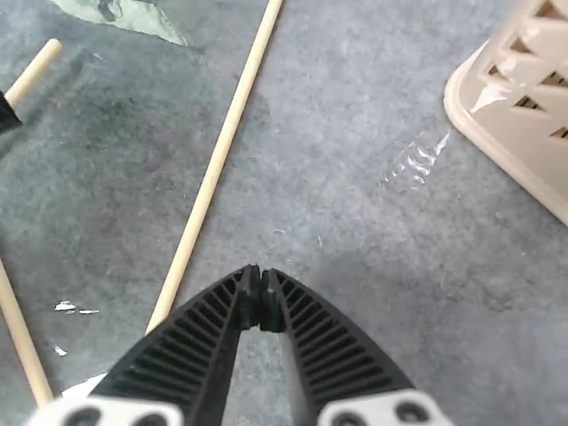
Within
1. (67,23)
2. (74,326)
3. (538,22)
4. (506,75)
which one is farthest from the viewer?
(67,23)

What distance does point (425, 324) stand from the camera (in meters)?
0.159

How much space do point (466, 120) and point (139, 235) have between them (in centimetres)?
14.4

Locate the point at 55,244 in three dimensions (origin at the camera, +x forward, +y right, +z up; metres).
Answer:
(0.168, -0.099, -0.013)

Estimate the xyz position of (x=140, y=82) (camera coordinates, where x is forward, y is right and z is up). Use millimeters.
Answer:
(181, -68, 59)

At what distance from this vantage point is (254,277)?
12.7cm

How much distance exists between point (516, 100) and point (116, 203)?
15.9 centimetres

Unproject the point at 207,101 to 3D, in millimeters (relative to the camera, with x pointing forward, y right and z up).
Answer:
(178, -38, 50)

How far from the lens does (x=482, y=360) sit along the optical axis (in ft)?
0.512

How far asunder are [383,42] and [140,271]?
0.479 ft

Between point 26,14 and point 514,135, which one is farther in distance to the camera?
point 26,14

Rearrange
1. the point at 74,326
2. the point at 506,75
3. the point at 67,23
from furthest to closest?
1. the point at 67,23
2. the point at 74,326
3. the point at 506,75

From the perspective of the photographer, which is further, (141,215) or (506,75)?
(141,215)

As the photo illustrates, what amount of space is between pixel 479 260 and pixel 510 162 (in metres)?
0.042

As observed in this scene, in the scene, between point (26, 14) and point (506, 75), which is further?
point (26, 14)

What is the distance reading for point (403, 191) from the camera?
0.169 meters

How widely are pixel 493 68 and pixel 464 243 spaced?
0.067 m

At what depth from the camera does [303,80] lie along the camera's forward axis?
0.588 ft

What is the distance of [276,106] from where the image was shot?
17.7cm

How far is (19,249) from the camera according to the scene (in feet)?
0.552

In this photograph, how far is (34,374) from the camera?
15.7cm

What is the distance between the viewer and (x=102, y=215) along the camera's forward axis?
6.70 inches

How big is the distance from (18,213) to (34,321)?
4.6 centimetres
